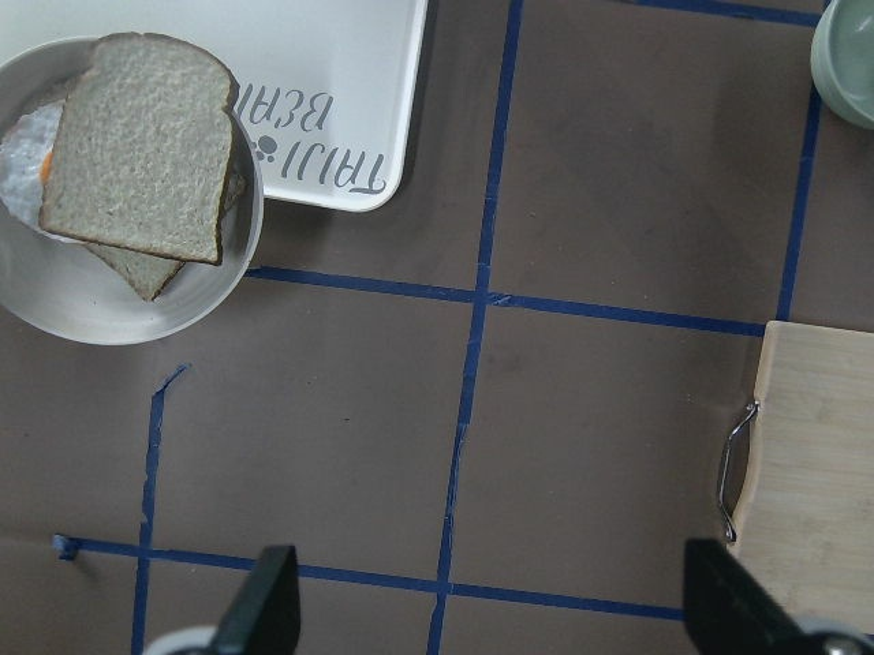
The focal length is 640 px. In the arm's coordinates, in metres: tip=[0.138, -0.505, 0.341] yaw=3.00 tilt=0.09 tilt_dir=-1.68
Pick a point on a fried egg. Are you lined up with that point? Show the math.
Fried egg: pixel (25, 146)
Where the gripper would land: (458, 390)
Gap right in the image ≈ -0.260 m
Gap up in the image ≈ 0.169 m
Image right, in the arm's axes = (cos(yaw), sin(yaw)) = (cos(3.00), sin(3.00)) = (-0.990, 0.141)
Image up, in the arm's axes = (-sin(yaw), cos(yaw)) = (-0.141, -0.990)
Move = gap right * image right + gap up * image up = -0.260 * (-0.990, 0.141) + 0.169 * (-0.141, -0.990) = (0.234, -0.204) m
New position = tip + move = (0.138, -0.505) + (0.234, -0.204) = (0.372, -0.709) m
Distance to move = sqrt(0.234^2 + (-0.204)^2) = 0.310 m
Lined up (within 0.02 m)? 0.310 >= 0.02, so no
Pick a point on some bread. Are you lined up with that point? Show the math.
Bread: pixel (144, 143)
Where the gripper would land: (458, 390)
Gap right in the image ≈ -0.181 m
Gap up in the image ≈ 0.164 m
Image right, in the arm's axes = (cos(yaw), sin(yaw)) = (cos(3.00), sin(3.00)) = (-0.990, 0.141)
Image up, in the arm's axes = (-sin(yaw), cos(yaw)) = (-0.141, -0.990)
Move = gap right * image right + gap up * image up = -0.181 * (-0.990, 0.141) + 0.164 * (-0.141, -0.990) = (0.156, -0.188) m
New position = tip + move = (0.138, -0.505) + (0.156, -0.188) = (0.294, -0.693) m
Distance to move = sqrt(0.156^2 + (-0.188)^2) = 0.244 m
Lined up (within 0.02 m)? 0.244 >= 0.02, so no
